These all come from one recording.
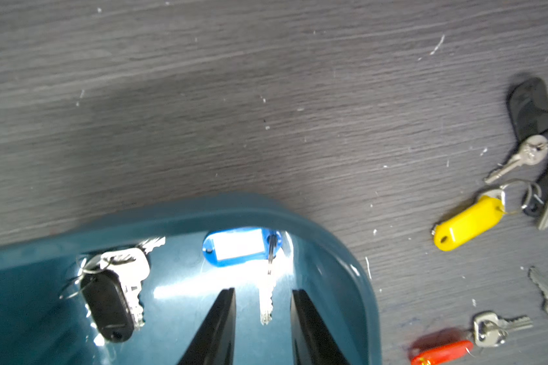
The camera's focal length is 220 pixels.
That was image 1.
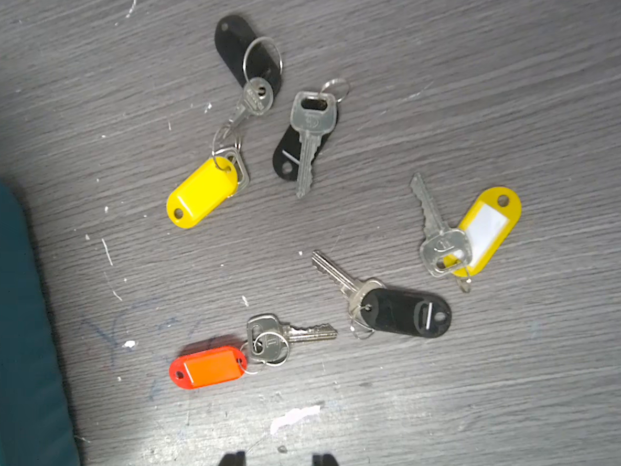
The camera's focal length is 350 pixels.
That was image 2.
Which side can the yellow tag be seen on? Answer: Left
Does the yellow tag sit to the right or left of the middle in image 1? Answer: Right
